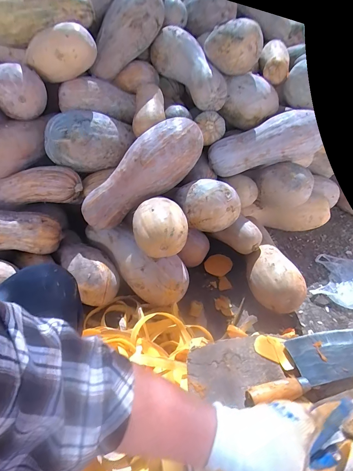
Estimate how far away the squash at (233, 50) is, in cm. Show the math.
Edges: (203, 45), (263, 45)
Actual size ≈ 21.5 cm
Apparent size = 263 - 203 = 60 px
Focal length ≈ 280 px
Depth = focal length * actual size / apparent size = 280 * 21.5 / 60 = 100.3 cm
